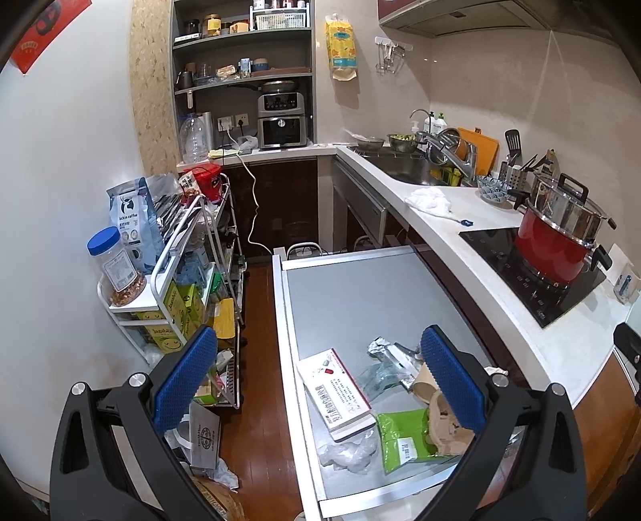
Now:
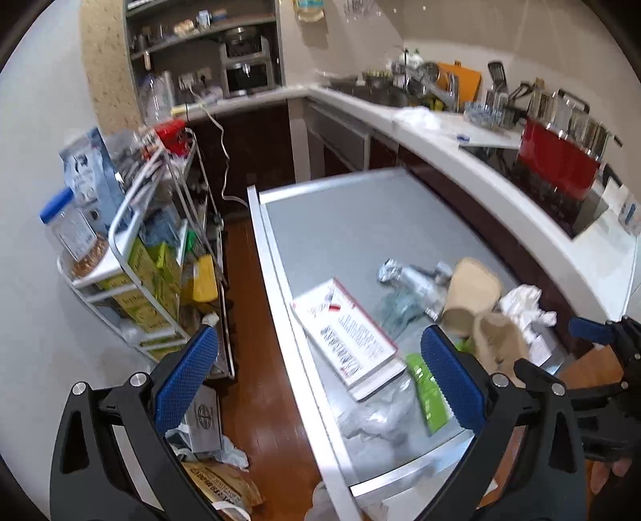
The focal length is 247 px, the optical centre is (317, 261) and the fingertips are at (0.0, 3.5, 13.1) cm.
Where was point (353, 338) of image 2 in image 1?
[339, 395]
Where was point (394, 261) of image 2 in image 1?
[382, 340]
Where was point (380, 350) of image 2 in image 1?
[358, 407]
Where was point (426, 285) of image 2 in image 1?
[405, 361]
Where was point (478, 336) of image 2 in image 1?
[434, 406]
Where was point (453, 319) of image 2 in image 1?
[420, 389]
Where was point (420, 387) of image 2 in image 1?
[383, 438]
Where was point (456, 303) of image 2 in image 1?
[424, 379]
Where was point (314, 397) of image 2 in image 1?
[303, 434]
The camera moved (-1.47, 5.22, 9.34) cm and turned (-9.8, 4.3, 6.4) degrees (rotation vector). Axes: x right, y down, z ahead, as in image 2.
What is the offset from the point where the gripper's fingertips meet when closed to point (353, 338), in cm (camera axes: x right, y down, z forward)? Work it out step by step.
Same point in image 1: (339, 395)
Lens distortion: too large to triangulate
Depth ≈ 26.2 cm
Right of the camera ≈ 4.0 cm
Down from the camera ≈ 8.5 cm
From the fingertips = (right, down, depth) − fingertips = (4.0, 8.5, 26.2) − (0.0, 3.5, 13.1) = (4.0, 5.0, 13.1) cm
Would the fingertips close on that exact spot? no
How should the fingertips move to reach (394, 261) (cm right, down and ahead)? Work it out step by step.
Same point in image 1: (382, 340)
Lens distortion: too large to triangulate
Depth ≈ 33.5 cm
Right of the camera ≈ 10.8 cm
Down from the camera ≈ 0.0 cm
From the fingertips = (right, down, depth) − fingertips = (10.8, 0.0, 33.5) − (0.0, 3.5, 13.1) = (10.8, -3.5, 20.4) cm
Would the fingertips close on that exact spot? no
